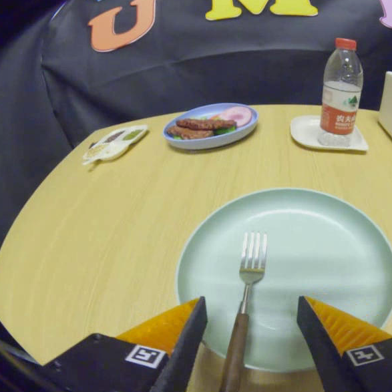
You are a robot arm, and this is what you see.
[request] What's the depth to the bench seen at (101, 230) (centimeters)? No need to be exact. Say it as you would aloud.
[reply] thirty-one centimetres
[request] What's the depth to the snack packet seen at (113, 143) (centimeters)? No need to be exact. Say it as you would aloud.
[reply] fifty-two centimetres
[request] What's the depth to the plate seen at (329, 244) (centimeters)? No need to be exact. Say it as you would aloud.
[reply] eighteen centimetres
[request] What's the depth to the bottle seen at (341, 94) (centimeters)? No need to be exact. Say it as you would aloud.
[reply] twenty-three centimetres
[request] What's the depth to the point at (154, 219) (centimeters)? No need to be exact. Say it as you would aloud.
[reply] thirty centimetres
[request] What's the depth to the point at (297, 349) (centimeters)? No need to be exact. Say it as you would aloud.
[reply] eleven centimetres
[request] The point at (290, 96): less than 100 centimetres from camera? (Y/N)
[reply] Y
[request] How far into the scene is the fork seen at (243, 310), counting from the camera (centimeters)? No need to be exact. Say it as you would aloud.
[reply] fifteen centimetres
